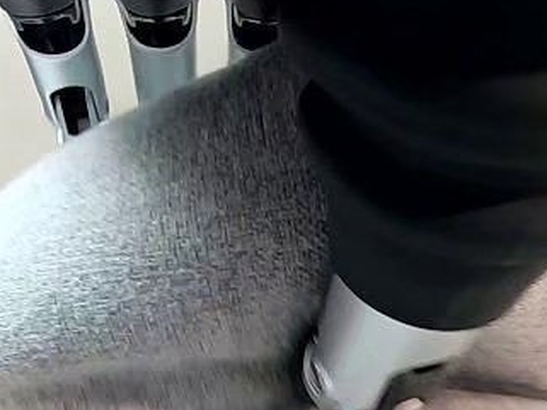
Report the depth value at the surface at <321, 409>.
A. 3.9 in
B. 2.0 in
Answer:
A
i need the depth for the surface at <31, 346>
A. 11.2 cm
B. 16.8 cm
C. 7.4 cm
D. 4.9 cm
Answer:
C
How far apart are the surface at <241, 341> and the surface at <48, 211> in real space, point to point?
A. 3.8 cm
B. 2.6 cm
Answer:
A
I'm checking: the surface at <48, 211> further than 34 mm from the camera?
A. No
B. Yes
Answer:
B
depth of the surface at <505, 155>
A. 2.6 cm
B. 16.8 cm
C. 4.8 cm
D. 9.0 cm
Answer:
C
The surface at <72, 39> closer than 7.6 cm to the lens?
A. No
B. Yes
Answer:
A
